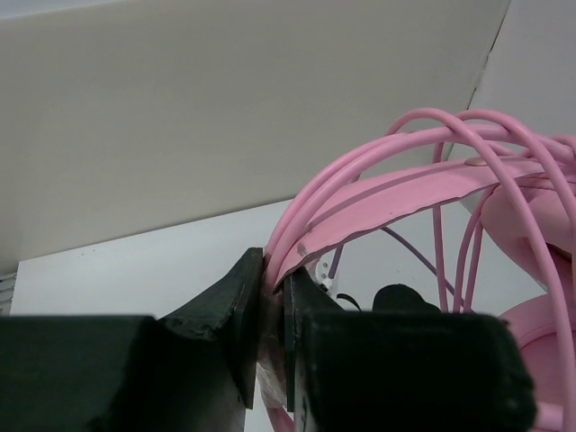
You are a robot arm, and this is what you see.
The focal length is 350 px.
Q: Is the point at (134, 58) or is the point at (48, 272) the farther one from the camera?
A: the point at (48, 272)
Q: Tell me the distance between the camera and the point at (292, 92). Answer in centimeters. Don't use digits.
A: seventy-two centimetres
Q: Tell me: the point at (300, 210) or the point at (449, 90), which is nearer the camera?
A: the point at (300, 210)
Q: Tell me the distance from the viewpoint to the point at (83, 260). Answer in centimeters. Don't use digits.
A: seventy-nine centimetres
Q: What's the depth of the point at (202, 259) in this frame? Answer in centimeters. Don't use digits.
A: eighty-one centimetres
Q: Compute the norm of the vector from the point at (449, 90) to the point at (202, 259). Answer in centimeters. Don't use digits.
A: seventy-three centimetres
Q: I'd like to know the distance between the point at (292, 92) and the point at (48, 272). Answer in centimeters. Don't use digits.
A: sixty-six centimetres
